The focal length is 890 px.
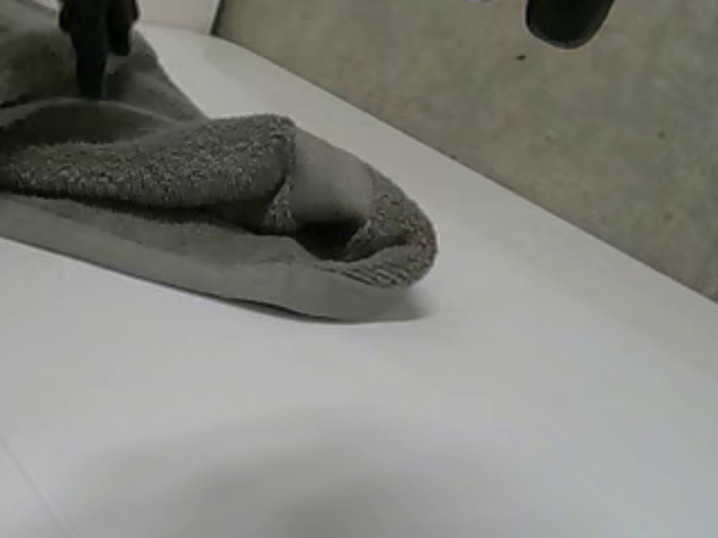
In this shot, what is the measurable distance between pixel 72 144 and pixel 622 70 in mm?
473

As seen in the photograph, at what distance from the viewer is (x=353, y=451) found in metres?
0.28

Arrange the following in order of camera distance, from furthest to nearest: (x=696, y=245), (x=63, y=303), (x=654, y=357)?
(x=696, y=245) → (x=654, y=357) → (x=63, y=303)

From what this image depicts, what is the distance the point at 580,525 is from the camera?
0.973ft

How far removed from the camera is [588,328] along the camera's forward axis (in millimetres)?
486

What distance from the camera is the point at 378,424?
0.992 feet

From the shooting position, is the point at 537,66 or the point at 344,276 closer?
the point at 344,276

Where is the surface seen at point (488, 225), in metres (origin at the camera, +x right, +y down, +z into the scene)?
(0.084, -0.030, 0.616)

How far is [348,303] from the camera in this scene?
36.4 cm

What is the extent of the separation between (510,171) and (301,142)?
414 mm

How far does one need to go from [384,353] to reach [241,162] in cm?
9.5

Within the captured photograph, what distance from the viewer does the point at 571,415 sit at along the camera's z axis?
1.216ft

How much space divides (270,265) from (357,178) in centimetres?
5.8

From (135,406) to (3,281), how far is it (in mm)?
75

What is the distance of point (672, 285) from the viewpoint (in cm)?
64.9

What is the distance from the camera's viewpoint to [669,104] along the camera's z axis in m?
0.67

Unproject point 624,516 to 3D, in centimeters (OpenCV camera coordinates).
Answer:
(8.6, 8.2, 31.3)

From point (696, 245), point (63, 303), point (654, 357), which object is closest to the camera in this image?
point (63, 303)

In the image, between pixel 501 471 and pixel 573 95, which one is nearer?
pixel 501 471

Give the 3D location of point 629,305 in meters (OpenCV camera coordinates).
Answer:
(0.159, 0.021, 0.560)

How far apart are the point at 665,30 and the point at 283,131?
41.3 centimetres

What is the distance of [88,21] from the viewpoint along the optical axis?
1.138ft
